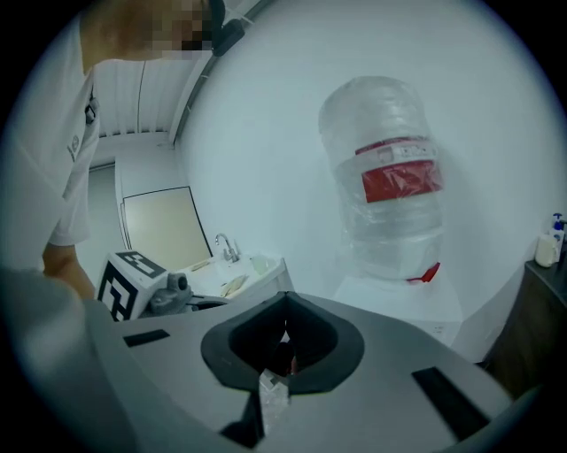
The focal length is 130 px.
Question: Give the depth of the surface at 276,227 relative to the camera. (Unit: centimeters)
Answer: 72.6 cm

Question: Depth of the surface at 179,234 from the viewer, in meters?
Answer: 1.403 m

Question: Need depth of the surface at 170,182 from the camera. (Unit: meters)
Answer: 1.603 m

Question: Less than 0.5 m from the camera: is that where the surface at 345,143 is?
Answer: yep

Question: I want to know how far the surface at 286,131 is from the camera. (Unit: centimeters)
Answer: 53.3 cm

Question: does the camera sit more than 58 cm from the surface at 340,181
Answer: nope

